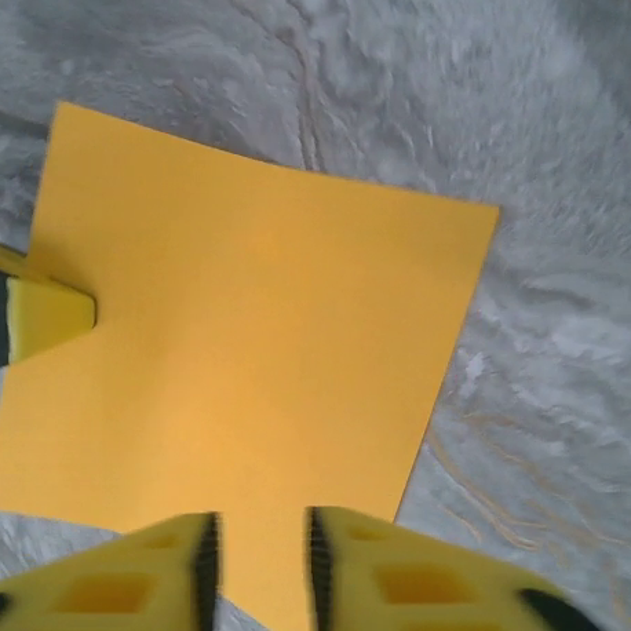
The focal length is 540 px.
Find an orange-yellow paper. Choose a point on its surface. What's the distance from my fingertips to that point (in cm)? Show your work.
Where the fingertips would meet: pixel (264, 535), depth ~ 9.3 cm
Orange-yellow paper: pixel (254, 378), depth ~ 23.6 cm
Ahead = object depth - fingertip depth = 23.6 - 9.3 = 14.3 cm
Right of the fingertips ~ -0.3 cm
Down from the fingertips ~ -1.5 cm
Straight-line distance = sqrt(ahead**2 + right**2 + down**2) = sqrt(14.3**2 + (-0.3)**2 + (-1.5)**2) = 14.4 cm
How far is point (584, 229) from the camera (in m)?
0.173
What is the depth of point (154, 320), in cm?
24.7
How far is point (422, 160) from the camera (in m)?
0.203
